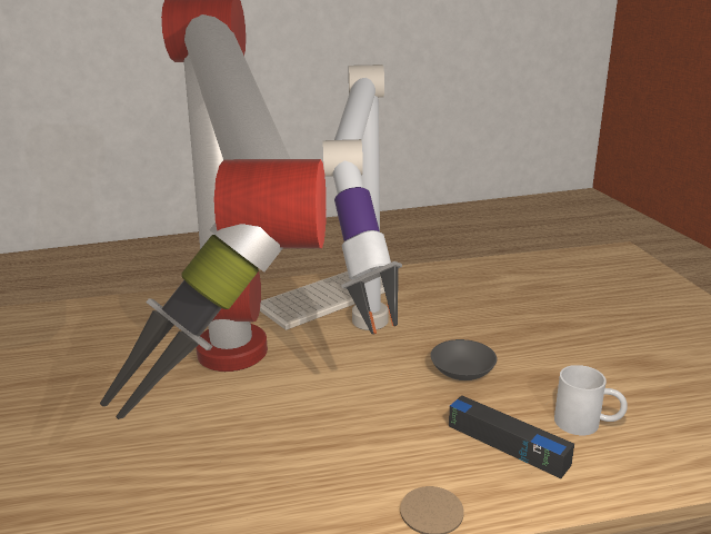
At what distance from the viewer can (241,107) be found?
2.823 feet

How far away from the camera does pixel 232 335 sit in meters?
1.249

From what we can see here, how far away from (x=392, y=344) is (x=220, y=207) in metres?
0.672

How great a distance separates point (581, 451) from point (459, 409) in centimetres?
19.7

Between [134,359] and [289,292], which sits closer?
[134,359]

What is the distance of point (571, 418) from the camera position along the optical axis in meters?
1.055

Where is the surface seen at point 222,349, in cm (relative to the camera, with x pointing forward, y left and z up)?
(125.6, 25.3, -15.7)

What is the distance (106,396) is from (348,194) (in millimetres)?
475

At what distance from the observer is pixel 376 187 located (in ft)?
4.190

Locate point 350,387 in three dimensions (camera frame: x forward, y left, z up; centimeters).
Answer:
(119.5, 0.9, -21.8)

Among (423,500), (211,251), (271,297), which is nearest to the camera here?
(211,251)

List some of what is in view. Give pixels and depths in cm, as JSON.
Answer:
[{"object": "bowl", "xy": [463, 359], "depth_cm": 126.2}, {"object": "mug", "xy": [581, 403], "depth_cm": 103.7}, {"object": "box", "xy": [511, 436], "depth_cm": 100.8}, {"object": "coaster", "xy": [431, 511], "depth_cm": 91.8}]

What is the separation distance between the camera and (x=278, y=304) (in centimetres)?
146.0

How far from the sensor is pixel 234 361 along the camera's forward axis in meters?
1.239

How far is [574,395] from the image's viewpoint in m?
1.037

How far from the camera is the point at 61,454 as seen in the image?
1048 millimetres

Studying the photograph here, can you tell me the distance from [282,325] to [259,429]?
0.332 meters
